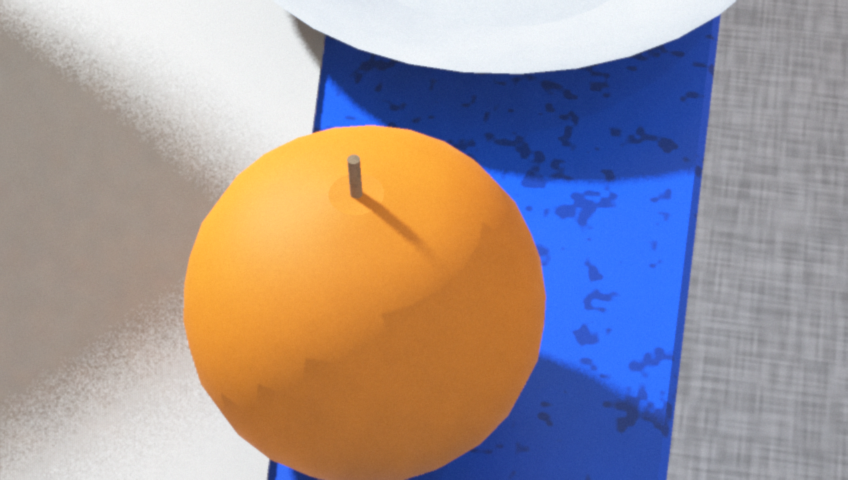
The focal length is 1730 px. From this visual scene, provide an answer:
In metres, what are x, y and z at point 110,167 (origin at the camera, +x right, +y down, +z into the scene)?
(-0.081, -0.019, 0.446)

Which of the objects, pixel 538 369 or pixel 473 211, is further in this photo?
pixel 538 369

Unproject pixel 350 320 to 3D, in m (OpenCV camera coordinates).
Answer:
(-0.014, 0.015, 0.333)

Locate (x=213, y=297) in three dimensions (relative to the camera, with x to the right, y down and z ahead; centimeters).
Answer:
(-4.2, 1.1, 34.6)

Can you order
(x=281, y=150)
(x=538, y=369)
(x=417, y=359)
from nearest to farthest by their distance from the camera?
(x=417, y=359) → (x=281, y=150) → (x=538, y=369)

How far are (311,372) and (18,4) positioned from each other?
0.199 m

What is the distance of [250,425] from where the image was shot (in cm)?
35.1

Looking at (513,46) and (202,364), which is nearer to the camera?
(202,364)

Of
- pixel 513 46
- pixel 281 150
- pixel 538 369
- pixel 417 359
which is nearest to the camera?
pixel 417 359

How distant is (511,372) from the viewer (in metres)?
0.351

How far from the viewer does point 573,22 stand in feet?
1.535

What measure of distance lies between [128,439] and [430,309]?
0.094 m

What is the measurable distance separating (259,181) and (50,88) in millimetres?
133

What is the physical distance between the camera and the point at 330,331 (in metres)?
0.333

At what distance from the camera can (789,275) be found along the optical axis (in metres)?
1.505

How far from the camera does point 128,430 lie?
1.292ft

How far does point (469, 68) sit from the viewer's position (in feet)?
1.428

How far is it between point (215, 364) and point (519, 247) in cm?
6.6

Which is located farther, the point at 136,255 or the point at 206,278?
the point at 136,255

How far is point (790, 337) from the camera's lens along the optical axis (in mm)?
1463

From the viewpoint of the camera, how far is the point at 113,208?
0.437m

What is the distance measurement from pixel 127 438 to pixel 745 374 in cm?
110.1

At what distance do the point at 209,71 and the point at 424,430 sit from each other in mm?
160
